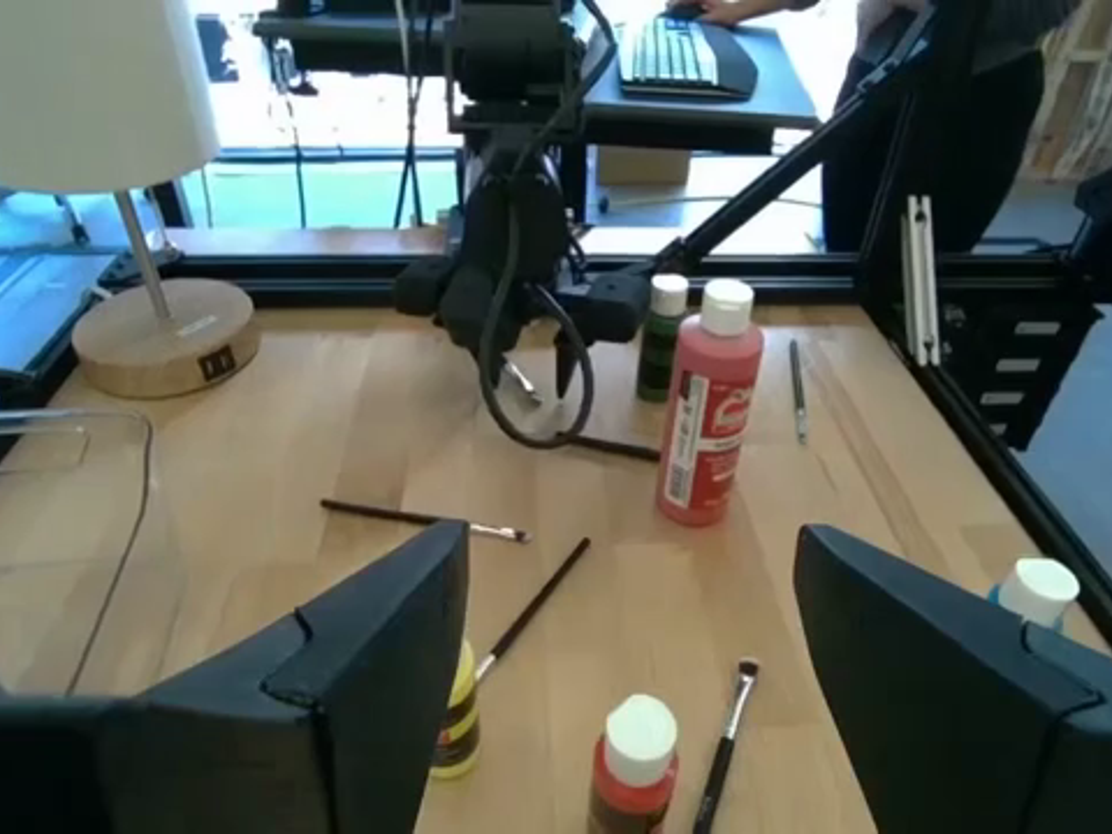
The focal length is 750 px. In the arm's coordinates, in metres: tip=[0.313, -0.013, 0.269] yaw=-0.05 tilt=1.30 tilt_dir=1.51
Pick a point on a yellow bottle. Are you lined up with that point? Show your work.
Yellow bottle: at (452, 765)
Going straight down, the gripper lands: below the picture
Gap right in the picture ≈ -0.052 m
Gap up in the picture ≈ 0.117 m
Picture right, in the arm's axes = (cos(yaw), sin(yaw)) = (cos(-0.05), sin(-0.05)) = (0.999, -0.050)
Picture up, in the arm's axes = (-sin(yaw), cos(yaw)) = (0.050, 0.999)
Move = gap right × picture right + gap up × picture up = -0.052 × (0.999, -0.050) + 0.117 × (0.050, 0.999) = (-0.046, 0.119) m
Target = tip + move = (0.313, -0.013) + (-0.046, 0.119) = (0.267, 0.106) m
Length of the move = √((-0.046)² + 0.119²) = 0.128 m
Lined up (within 0.02 m)? 0.128 ≥ 0.02, so no
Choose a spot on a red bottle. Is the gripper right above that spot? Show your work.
Red bottle: at (721, 344)
Going straight down, the gripper lands: below the picture
Gap right in the picture ≈ 0.083 m
Gap up in the picture ≈ 0.286 m
Picture right, in the arm's axes = (cos(yaw), sin(yaw)) = (cos(-0.05), sin(-0.05)) = (0.999, -0.050)
Picture up, in the arm's axes = (-sin(yaw), cos(yaw)) = (0.050, 0.999)
Move = gap right × picture right + gap up × picture up = 0.083 × (0.999, -0.050) + 0.286 × (0.050, 0.999) = (0.097, 0.282) m
Target = tip + move = (0.313, -0.013) + (0.097, 0.282) = (0.410, 0.269) m
Length of the move = √(0.097² + 0.282²) = 0.298 m
Lined up (within 0.02 m)? 0.298 ≥ 0.02, so no
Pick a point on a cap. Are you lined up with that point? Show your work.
Cap: at (726, 293)
Going straight down, the gripper lands: below the picture
Gap right in the picture ≈ 0.084 m
Gap up in the picture ≈ 0.300 m
Picture right, in the arm's axes = (cos(yaw), sin(yaw)) = (cos(-0.05), sin(-0.05)) = (0.999, -0.050)
Picture up, in the arm's axes = (-sin(yaw), cos(yaw)) = (0.050, 0.999)
Move = gap right × picture right + gap up × picture up = 0.084 × (0.999, -0.050) + 0.300 × (0.050, 0.999) = (0.099, 0.295) m
Target = tip + move = (0.313, -0.013) + (0.099, 0.295) = (0.412, 0.282) m
Length of the move = √(0.099² + 0.295²) = 0.311 m
Lined up (within 0.02 m)? 0.311 ≥ 0.02, so no
